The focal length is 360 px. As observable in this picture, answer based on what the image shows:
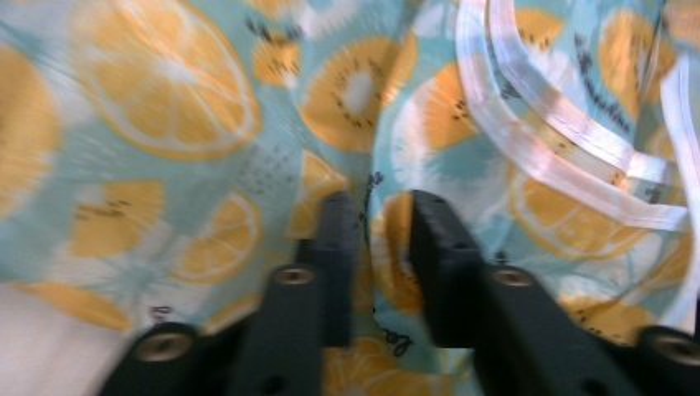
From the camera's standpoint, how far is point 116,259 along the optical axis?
0.308 ft

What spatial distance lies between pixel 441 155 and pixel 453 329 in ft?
0.170

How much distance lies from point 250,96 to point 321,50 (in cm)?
2.8

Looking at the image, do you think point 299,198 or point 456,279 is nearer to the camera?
point 456,279

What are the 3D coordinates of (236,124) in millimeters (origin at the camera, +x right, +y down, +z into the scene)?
(-32, -21, 99)

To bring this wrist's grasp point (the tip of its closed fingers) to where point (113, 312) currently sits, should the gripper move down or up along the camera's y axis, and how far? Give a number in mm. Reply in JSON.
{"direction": "down", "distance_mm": 23}

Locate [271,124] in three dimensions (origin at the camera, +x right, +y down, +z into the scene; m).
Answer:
(-0.023, -0.021, 0.104)

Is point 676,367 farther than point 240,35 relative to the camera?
No

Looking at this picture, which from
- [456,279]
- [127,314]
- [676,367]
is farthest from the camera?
[127,314]

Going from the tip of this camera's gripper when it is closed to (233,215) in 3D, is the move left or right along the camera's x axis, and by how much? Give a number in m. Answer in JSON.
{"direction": "left", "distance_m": 0.042}

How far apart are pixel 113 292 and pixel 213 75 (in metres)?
0.064

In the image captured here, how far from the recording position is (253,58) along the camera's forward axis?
0.106 m

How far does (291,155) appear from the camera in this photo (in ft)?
0.340

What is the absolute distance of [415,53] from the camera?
4.22 inches

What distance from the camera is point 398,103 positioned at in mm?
105

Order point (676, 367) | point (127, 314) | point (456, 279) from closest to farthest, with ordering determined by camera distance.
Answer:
point (676, 367), point (456, 279), point (127, 314)

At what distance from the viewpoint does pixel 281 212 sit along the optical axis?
0.102m

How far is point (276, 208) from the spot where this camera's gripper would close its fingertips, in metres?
0.033

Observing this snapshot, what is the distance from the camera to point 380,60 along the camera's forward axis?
11.4 cm

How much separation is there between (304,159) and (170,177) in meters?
0.037

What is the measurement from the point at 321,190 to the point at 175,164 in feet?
0.131

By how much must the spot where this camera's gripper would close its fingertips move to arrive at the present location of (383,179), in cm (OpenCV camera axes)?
(0.0, -1.3, -1.3)

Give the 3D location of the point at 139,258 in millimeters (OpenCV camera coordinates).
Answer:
(-57, 16, 96)

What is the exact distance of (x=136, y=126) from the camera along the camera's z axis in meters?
0.094

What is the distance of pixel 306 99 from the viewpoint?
11.1 centimetres

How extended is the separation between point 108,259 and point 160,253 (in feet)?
0.041
